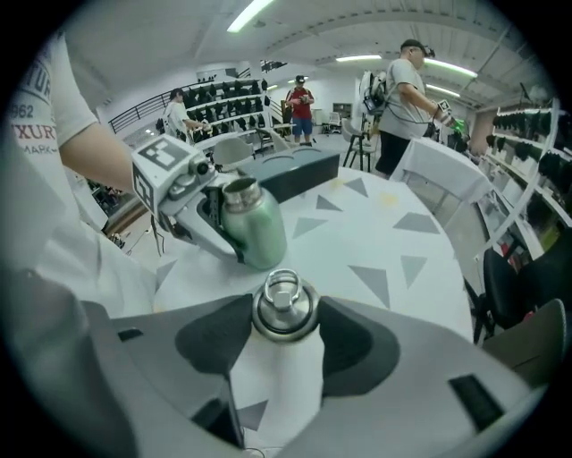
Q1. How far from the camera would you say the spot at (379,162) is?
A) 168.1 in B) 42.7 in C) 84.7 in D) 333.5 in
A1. B)

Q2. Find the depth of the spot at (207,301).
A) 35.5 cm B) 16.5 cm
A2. B)

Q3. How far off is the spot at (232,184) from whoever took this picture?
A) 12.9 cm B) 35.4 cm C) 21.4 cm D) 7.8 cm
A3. A)

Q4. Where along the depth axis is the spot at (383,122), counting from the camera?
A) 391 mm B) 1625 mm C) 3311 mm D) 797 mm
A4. D)

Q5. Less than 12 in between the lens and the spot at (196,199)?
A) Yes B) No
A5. A)

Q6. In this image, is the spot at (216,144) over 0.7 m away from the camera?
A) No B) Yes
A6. B)

